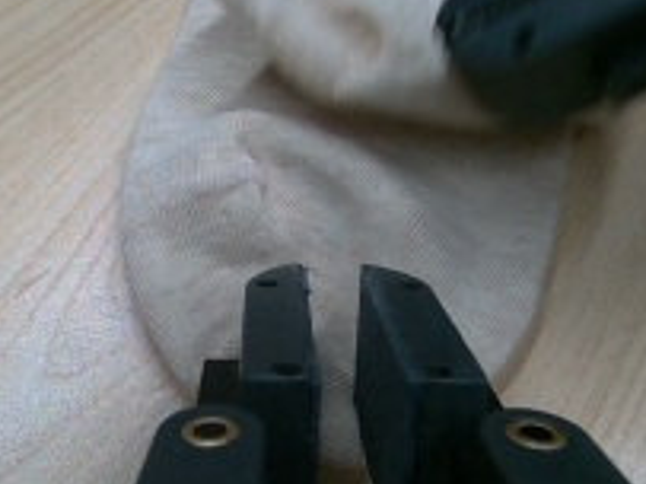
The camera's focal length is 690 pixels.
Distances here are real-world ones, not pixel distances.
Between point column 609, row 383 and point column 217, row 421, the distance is 8.1 cm.
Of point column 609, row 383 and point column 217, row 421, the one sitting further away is point column 609, row 383.
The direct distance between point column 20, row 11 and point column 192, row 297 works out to 8.9 cm.
